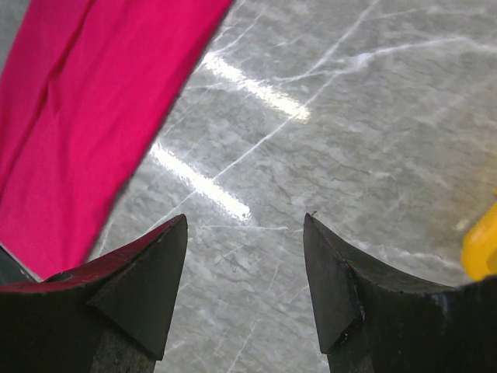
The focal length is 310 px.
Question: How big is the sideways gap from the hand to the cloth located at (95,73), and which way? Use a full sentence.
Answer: With respect to the gripper tips, the lateral displacement of the cloth is 18.3 cm left.

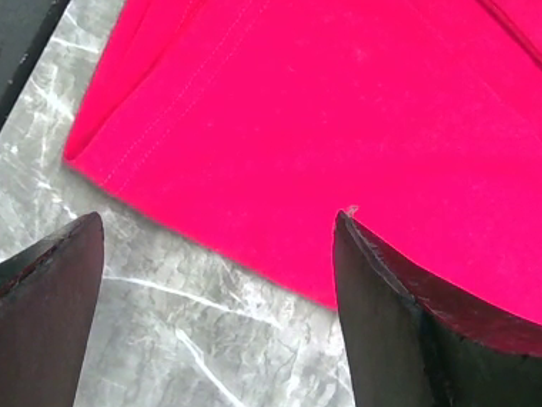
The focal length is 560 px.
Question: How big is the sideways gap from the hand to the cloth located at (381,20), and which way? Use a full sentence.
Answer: With respect to the gripper tips, the lateral displacement of the cloth is 7.1 cm right.

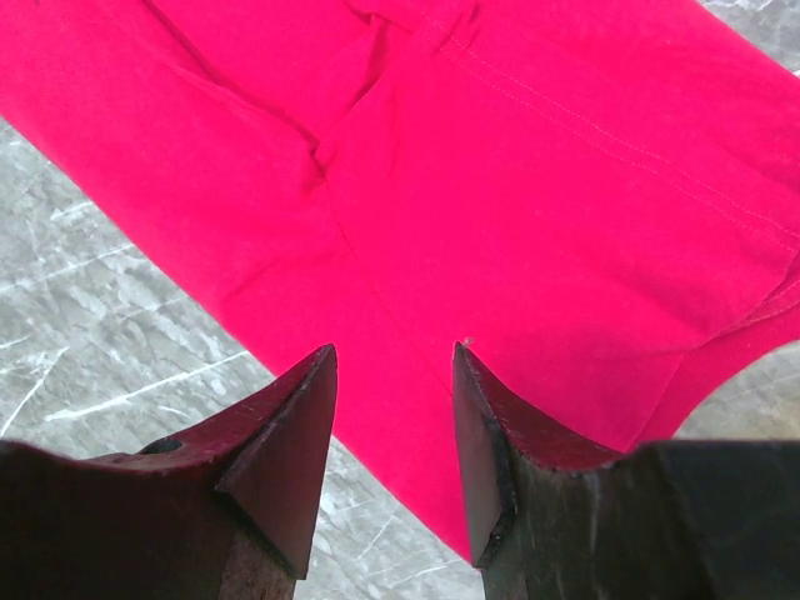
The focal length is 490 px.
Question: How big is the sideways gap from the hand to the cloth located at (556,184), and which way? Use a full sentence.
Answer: With respect to the gripper tips, the lateral displacement of the cloth is 6.9 cm right.

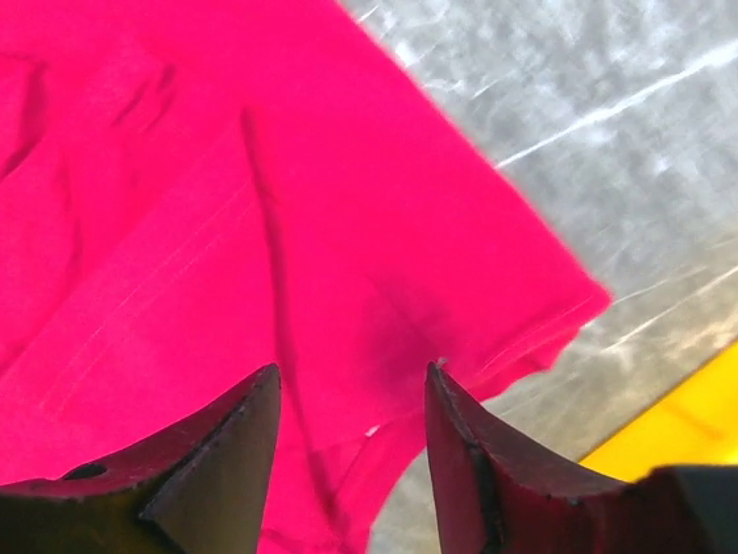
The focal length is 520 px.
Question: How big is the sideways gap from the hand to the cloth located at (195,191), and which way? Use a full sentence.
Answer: With respect to the gripper tips, the lateral displacement of the cloth is 5.9 cm left.

